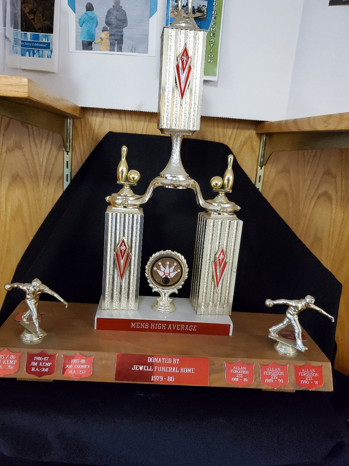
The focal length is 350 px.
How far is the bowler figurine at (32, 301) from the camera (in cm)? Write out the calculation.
Edges: (17, 282), (37, 343)
True size ~ 8.0 cm
Size in the image = sqrt((37 - 17)**2 + (343 - 282)**2) = 64 px
Depth = focal length * true size / size in the image = 350 * 8.0 / 64 = 43.8 cm
